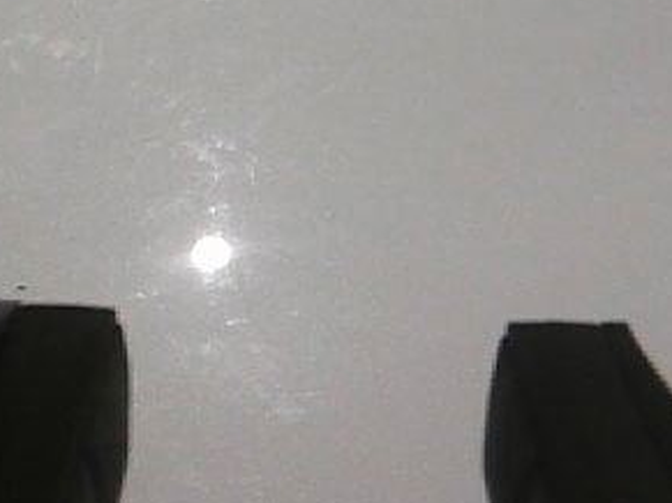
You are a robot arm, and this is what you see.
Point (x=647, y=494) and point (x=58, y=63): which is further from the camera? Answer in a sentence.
Point (x=58, y=63) is further away.
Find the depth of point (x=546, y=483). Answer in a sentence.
I'd estimate 9.3 cm.
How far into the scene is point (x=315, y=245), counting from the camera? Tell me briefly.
Somewhere near 37.7 cm.
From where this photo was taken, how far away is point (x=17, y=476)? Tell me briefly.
Looks like 9.2 cm.
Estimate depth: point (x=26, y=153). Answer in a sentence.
It's roughly 40.6 cm from the lens.
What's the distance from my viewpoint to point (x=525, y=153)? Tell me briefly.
Looks like 39.1 cm.
